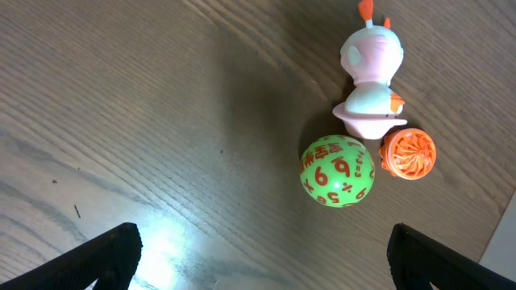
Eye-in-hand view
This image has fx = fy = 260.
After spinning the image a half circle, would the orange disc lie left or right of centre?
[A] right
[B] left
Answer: [B] left
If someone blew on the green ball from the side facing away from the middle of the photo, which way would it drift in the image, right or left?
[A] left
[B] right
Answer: [A] left
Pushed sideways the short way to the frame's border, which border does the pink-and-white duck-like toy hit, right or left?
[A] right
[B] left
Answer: [A] right
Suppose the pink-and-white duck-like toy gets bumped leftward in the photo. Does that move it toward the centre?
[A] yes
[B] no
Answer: [A] yes
